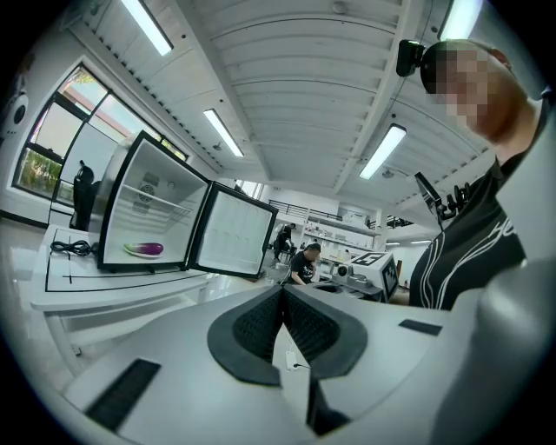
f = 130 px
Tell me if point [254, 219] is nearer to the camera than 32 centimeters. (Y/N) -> N
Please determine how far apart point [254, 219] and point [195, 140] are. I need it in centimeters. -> 369.4 centimeters
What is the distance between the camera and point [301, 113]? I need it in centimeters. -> 162.6 centimeters
